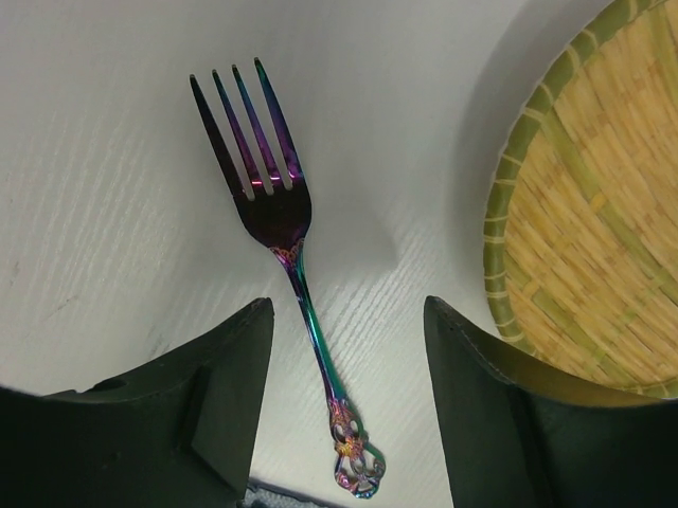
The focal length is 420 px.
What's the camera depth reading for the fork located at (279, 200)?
Maybe 15.0 cm.
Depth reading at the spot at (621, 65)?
The depth is 14.0 cm.
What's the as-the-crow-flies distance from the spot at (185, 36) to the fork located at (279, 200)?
Estimated: 6.0 cm.
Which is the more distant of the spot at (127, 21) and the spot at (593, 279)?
My answer is the spot at (593, 279).
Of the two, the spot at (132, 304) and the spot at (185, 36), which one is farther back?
The more distant is the spot at (132, 304).
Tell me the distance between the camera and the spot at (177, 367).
It's about 8.5 cm away.
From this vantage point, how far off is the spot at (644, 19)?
It's roughly 13.5 cm from the lens.
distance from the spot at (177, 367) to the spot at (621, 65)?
Estimated: 16.6 cm.
